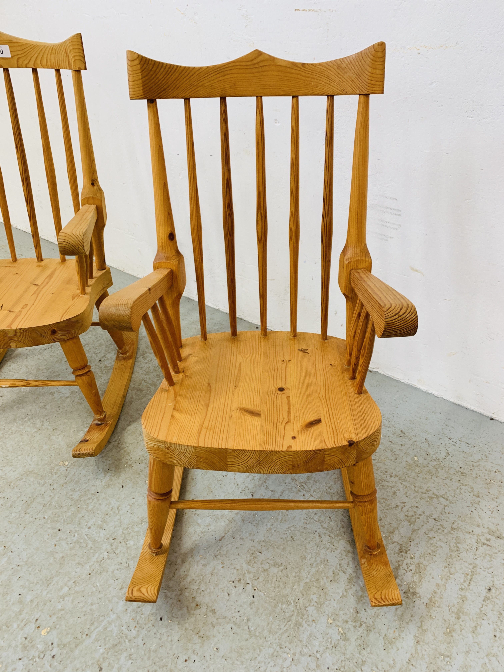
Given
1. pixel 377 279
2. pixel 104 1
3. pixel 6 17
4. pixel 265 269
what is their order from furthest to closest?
pixel 6 17, pixel 104 1, pixel 265 269, pixel 377 279

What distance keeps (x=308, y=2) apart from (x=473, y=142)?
21.9 inches

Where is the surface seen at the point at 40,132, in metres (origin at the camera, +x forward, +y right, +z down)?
(1.95, -0.88, -0.84)

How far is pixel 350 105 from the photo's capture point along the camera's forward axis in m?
1.25

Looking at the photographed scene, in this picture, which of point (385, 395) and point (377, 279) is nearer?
point (377, 279)

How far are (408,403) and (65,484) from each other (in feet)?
3.25

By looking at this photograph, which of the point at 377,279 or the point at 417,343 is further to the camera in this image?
the point at 417,343

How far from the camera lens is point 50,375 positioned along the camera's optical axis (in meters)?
1.59

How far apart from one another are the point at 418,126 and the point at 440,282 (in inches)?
16.1

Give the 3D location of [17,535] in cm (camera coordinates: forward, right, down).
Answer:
(107, -53, 45)

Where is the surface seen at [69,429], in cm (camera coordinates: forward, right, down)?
(137, -53, 27)

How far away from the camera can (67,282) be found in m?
1.27

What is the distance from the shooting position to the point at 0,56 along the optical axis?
1240 mm

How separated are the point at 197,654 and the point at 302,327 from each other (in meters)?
1.06

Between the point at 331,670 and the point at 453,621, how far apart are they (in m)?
0.25

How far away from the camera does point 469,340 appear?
4.33ft

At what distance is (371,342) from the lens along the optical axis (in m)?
0.80

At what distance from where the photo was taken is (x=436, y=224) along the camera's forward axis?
125 cm

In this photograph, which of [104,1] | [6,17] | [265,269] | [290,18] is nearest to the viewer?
[265,269]

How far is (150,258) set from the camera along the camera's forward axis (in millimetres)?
2078

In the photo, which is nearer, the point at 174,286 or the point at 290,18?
the point at 174,286

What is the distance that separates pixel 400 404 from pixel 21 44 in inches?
56.8

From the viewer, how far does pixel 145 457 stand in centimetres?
127
